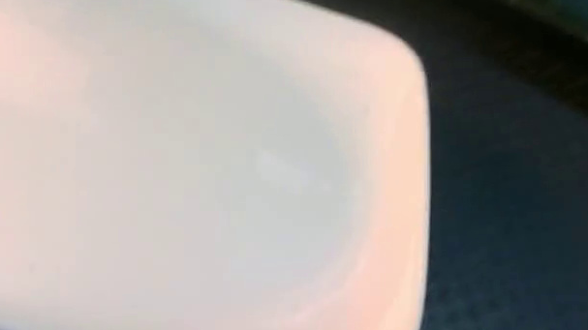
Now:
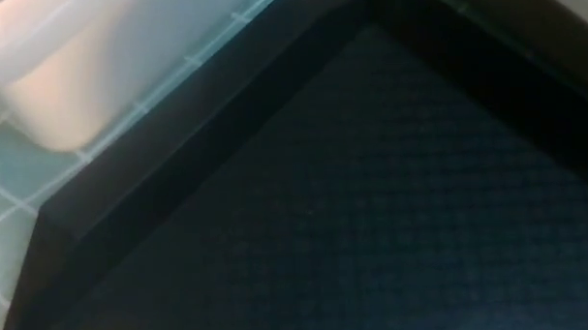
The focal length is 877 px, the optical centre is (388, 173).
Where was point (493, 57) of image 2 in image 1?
out of view
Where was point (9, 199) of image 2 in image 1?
out of view
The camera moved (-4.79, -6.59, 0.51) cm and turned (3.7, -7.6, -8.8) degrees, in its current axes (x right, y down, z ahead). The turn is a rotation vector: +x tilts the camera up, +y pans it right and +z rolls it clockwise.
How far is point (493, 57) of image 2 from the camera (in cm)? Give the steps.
In image 1: out of view, so can't triangulate
Depth by eye ~ 50.2 cm
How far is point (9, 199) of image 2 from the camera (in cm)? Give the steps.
In image 1: out of view, so can't triangulate
Depth by eye ~ 43.8 cm
